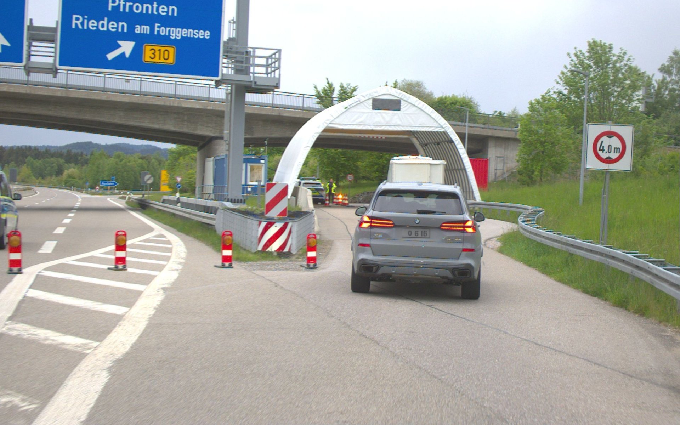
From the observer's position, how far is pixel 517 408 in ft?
29.0

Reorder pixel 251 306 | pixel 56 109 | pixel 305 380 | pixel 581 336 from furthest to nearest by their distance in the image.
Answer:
pixel 56 109 → pixel 251 306 → pixel 581 336 → pixel 305 380

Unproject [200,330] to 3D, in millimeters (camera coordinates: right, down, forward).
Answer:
(-1472, 1309, 13048)

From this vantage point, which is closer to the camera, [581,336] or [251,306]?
[581,336]

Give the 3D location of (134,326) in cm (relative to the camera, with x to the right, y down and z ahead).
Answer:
(-223, 129, 1331)

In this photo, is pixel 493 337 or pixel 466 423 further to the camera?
pixel 493 337

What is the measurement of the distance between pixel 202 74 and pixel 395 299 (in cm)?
2384

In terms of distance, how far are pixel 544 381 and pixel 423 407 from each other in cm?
207

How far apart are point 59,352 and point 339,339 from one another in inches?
116

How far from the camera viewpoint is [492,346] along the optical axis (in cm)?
1265

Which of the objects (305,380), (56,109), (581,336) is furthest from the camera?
(56,109)

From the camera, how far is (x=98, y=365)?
407 inches

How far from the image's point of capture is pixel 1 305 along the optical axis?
15287mm

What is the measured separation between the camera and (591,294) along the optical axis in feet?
67.0

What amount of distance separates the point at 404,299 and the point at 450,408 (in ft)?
31.8

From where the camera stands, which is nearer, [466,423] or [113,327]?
[466,423]

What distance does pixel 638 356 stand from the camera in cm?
1256

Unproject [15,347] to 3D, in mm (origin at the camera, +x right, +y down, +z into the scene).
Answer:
(-3030, 1305, 11411)

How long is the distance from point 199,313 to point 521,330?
392 centimetres

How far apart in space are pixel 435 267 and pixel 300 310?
265cm

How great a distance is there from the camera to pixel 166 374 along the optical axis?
985cm

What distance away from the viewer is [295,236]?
27.5 meters

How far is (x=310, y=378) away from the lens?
9945mm
